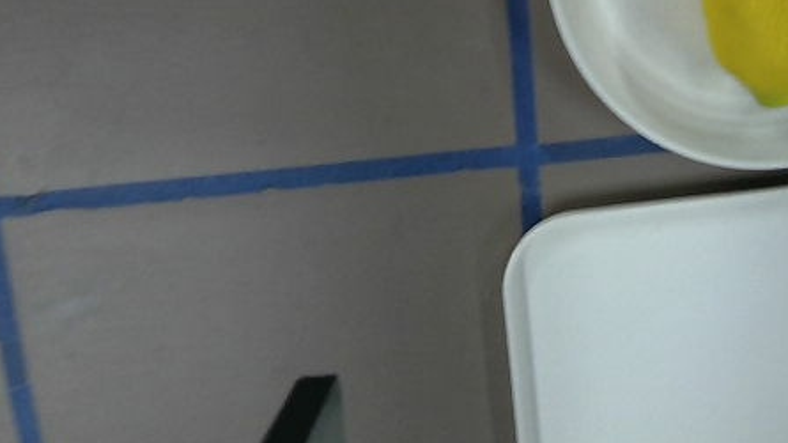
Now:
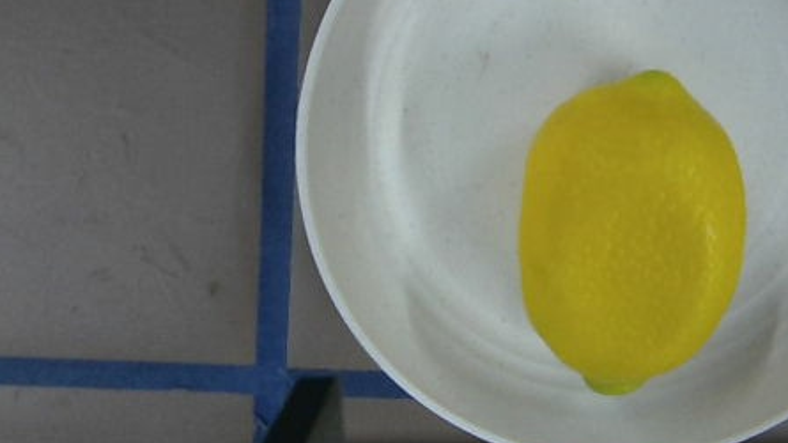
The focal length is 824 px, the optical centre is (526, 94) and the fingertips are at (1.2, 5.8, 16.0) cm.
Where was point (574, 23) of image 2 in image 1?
out of view
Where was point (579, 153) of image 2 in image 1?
out of view
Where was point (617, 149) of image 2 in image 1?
out of view
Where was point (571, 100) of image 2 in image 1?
out of view
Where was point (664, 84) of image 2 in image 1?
out of view
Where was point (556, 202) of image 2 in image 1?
out of view
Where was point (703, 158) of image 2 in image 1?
out of view
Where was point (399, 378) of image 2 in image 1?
[635, 124]
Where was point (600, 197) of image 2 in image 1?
out of view
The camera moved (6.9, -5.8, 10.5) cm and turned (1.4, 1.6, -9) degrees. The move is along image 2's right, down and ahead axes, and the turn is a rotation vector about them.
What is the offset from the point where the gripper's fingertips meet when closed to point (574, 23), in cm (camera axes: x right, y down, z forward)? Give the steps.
Match in image 1: out of view, so can't triangulate
Depth ~ 25.4 cm
Right of the camera = (x - centre x) * depth / focal length = (574 - 526) * 25.4 / 824 = 1.5 cm
Down from the camera = (y - centre y) * depth / focal length = (23 - 94) * 25.4 / 824 = -2.2 cm
Offset = (right, down, depth) - fingertips = (1.5, -2.2, 25.4) - (1.2, 5.8, 16.0) = (0.3, -8.0, 9.4) cm
Between the fingers? no
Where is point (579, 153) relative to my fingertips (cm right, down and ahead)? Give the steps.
Match in image 1: out of view, so can't triangulate
Depth ~ 21.4 cm
Right of the camera = (x - centre x) * depth / focal length = (579 - 526) * 21.4 / 824 = 1.4 cm
Down from the camera = (y - centre y) * depth / focal length = (153 - 94) * 21.4 / 824 = 1.5 cm
Offset = (right, down, depth) - fingertips = (1.4, 1.5, 21.4) - (1.2, 5.8, 16.0) = (0.2, -4.3, 5.4) cm
Between the fingers? no
